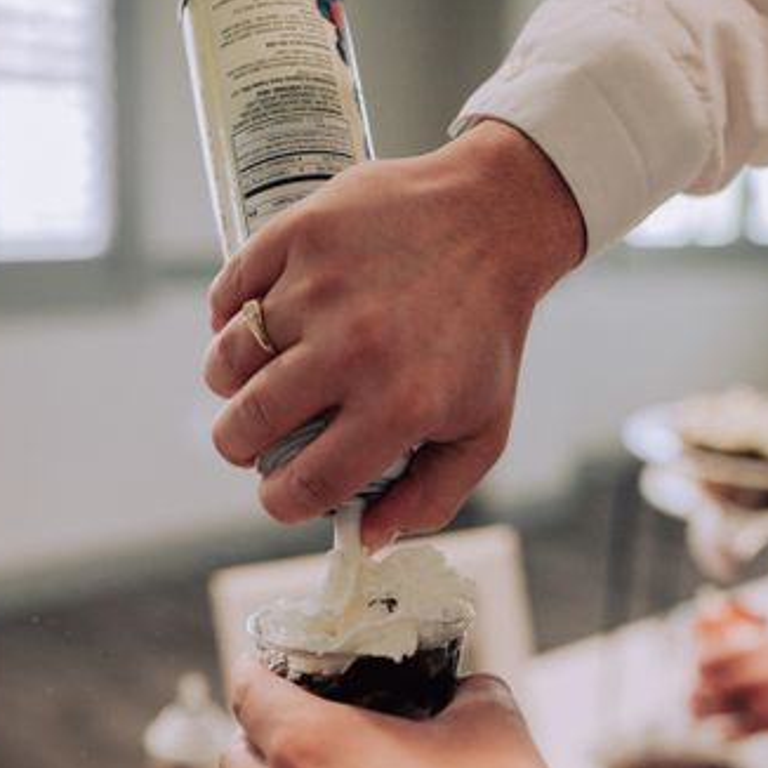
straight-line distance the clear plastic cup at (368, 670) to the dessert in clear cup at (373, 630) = 1.7 centimeters.
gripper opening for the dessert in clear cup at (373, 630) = 8.7 centimeters.
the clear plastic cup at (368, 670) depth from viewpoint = 72.8 centimeters.
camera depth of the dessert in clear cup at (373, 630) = 72.2 centimeters.
